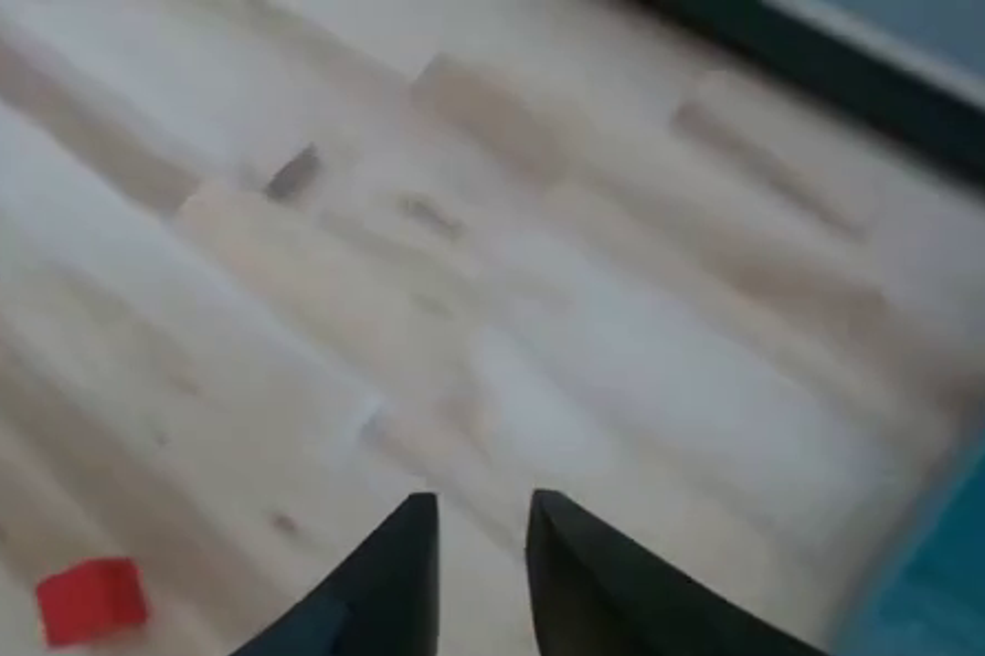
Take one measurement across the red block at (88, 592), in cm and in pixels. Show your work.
Physical span ~ 3.1 cm
Opposite edges: (80, 565), (101, 637)
Apparent span = sqrt((101 - 80)**2 + (637 - 565)**2) = 75 px
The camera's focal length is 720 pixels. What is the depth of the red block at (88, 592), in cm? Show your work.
Depth = focal length * physical span / apparent span = 720 * 3.1 / 75 = 29.8 cm
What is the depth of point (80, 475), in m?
0.342
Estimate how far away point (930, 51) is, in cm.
31.6
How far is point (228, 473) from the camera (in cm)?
33.1
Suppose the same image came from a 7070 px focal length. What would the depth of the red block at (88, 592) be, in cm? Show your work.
Depth = focal length * physical span / apparent span = 7070 * 3.1 / 75 = 292.2 cm
